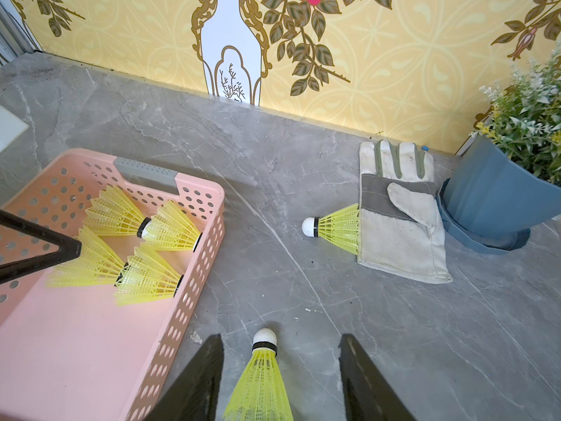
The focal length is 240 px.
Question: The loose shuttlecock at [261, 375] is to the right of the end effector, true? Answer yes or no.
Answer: No.

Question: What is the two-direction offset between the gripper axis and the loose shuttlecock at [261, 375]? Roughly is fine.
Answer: Left: 2 centimetres; down: 14 centimetres.

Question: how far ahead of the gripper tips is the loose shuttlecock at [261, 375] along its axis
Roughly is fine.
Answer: 7 centimetres.

